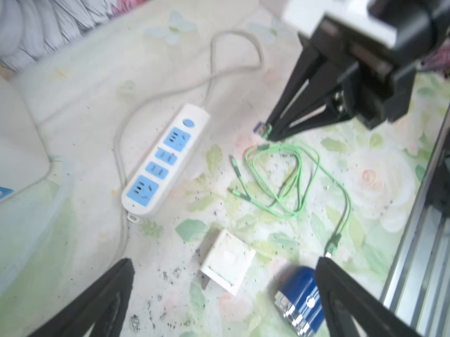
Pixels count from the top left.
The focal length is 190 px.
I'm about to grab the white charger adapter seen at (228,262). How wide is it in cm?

Roughly 5.5cm.

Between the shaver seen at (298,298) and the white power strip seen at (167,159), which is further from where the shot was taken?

The white power strip, by depth.

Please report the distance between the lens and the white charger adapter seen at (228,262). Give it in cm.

Maybe 24.3cm.

